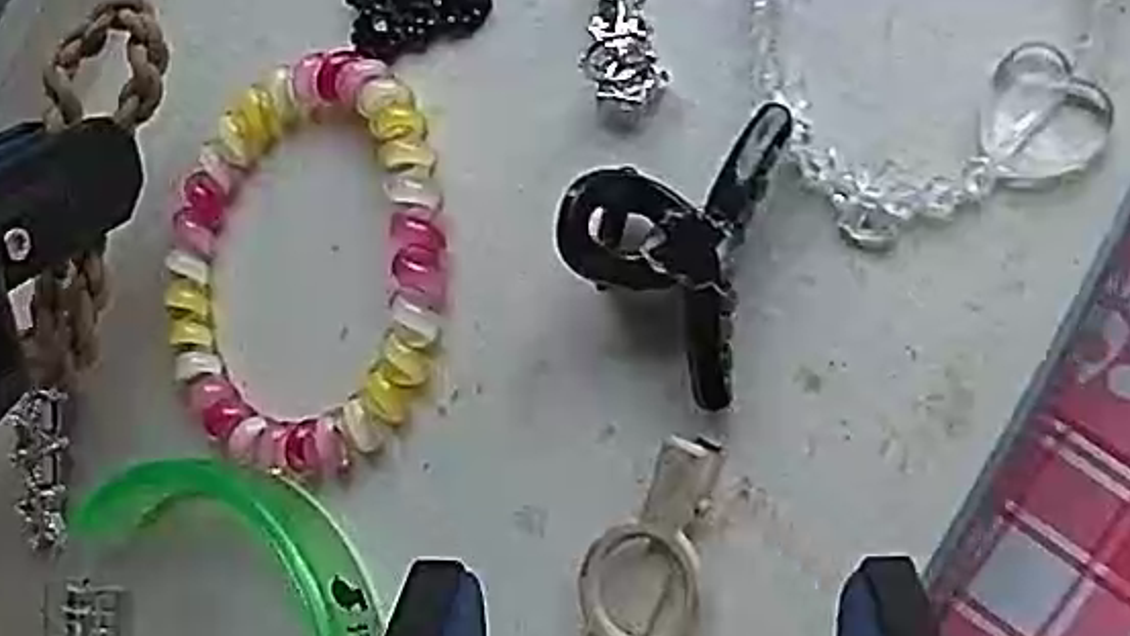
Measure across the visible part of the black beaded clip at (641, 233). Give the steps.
True size ≈ 2.6 cm
Edges: (559, 215), (736, 255)
Size in pixels = √((736 − 559)² + (255 − 215)²) = 181 px
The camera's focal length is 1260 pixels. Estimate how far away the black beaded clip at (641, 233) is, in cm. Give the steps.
Distance from the camera = focal length × true size ÷ size in pixels = 1260 × 2.6 ÷ 181 = 18.1 cm
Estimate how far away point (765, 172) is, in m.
0.181
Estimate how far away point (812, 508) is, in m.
0.179
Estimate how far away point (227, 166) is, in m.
0.227
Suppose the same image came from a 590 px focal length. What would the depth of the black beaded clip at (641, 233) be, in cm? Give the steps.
Distance from the camera = focal length × true size ÷ size in pixels = 590 × 2.6 ÷ 181 = 8.5 cm
